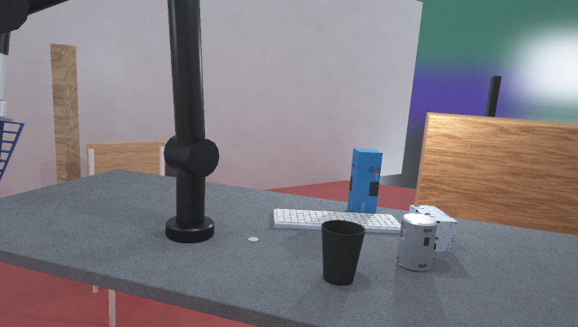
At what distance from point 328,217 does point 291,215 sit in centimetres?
10.7

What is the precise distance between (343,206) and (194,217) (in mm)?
553

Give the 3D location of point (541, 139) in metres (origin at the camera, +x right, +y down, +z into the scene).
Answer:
(1.081, -0.102, 1.739)

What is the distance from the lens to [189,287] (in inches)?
28.79

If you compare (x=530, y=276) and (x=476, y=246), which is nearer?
(x=530, y=276)

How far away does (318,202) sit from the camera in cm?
134.8

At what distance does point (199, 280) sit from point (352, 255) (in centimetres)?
29.7

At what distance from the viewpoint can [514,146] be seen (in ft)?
5.815

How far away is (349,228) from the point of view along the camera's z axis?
0.824 metres

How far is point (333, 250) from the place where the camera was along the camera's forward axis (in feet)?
2.500

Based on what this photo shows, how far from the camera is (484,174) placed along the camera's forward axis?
5.990ft

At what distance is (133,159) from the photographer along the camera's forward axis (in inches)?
88.10

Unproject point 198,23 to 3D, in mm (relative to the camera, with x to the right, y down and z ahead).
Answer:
(-195, -299, 863)

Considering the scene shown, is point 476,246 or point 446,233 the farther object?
point 476,246

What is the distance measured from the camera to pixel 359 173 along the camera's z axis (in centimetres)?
119.3

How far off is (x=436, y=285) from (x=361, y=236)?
19.9 cm
